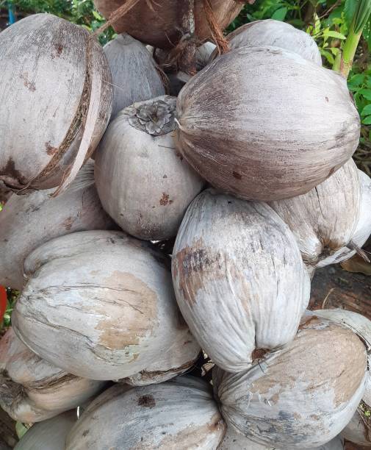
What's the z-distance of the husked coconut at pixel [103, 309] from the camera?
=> 82.0 centimetres
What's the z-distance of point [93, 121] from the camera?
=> 82.1 centimetres
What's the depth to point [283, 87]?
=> 77.1 centimetres
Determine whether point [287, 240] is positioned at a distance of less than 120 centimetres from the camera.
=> yep
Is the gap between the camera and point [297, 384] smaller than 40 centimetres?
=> nope
